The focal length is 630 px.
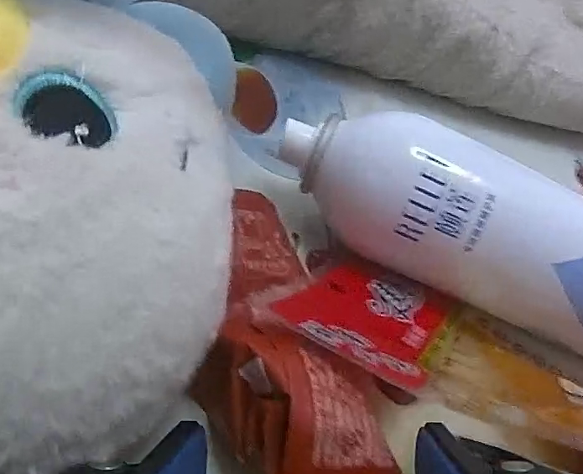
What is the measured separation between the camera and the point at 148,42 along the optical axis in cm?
14.3

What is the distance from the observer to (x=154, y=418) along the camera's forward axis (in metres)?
0.129

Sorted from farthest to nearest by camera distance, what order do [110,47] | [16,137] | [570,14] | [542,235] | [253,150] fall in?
[570,14]
[253,150]
[542,235]
[110,47]
[16,137]

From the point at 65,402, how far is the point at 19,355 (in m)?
0.014

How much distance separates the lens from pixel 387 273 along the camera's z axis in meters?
0.237

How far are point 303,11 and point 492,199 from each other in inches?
6.08

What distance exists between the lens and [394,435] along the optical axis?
7.66 inches

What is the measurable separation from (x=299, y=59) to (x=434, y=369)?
195mm

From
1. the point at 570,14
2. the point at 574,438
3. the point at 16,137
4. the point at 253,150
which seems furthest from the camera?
the point at 570,14

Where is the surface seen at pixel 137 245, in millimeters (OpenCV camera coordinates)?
(-29, 1, 118)

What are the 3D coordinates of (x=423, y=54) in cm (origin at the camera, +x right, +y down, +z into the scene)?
(6.9, -9.7, 32.0)

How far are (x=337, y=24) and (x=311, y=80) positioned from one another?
0.108ft

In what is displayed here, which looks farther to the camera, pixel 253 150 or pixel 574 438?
pixel 253 150

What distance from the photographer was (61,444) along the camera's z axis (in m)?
0.111

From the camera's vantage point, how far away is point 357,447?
0.506ft

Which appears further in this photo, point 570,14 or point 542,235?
point 570,14

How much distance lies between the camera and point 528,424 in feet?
0.648

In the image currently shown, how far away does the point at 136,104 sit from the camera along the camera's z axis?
12.8 centimetres

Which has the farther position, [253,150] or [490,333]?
[253,150]

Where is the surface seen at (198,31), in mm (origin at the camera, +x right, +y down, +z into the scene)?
(-30, -66, 193)

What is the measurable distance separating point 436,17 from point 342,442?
23.6 cm

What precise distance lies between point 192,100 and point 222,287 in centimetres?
4.5

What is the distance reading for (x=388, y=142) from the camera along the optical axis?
217 mm
